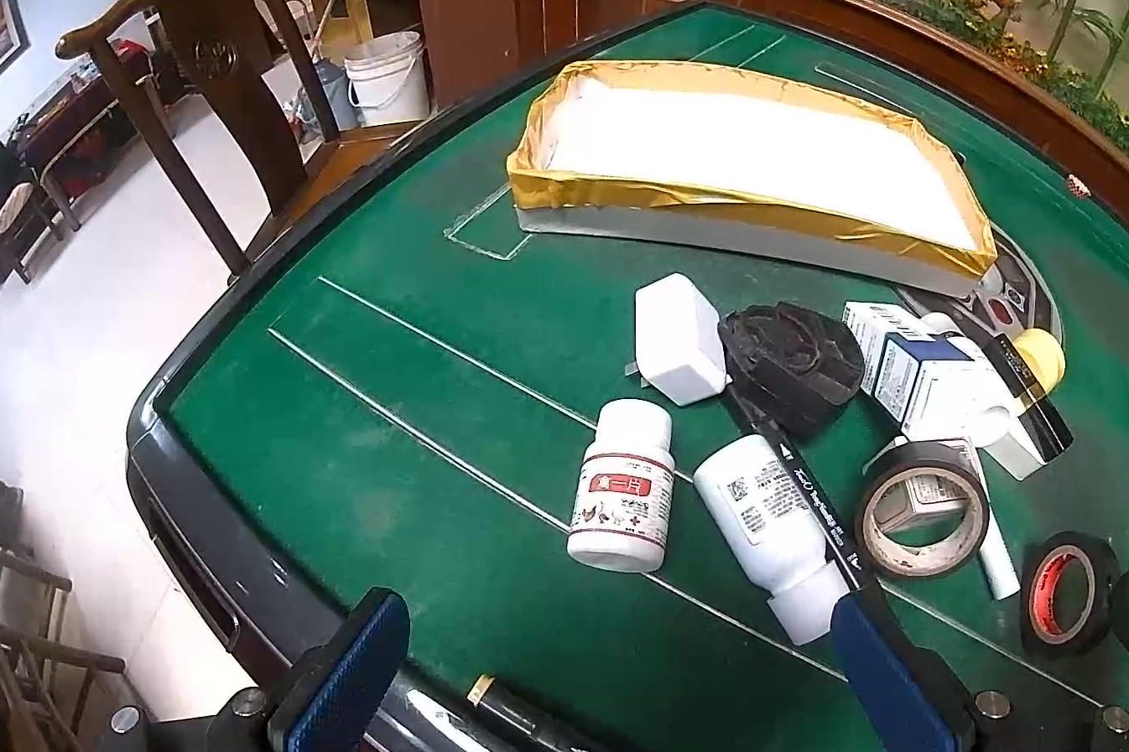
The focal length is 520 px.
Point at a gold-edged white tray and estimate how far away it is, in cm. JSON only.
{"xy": [746, 155], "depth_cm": 32.3}
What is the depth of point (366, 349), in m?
0.243
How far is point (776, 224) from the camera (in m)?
0.249
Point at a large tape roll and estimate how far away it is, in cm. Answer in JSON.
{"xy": [923, 507], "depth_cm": 18.2}
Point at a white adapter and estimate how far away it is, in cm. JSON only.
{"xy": [679, 339], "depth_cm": 20.2}
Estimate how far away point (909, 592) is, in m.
0.199
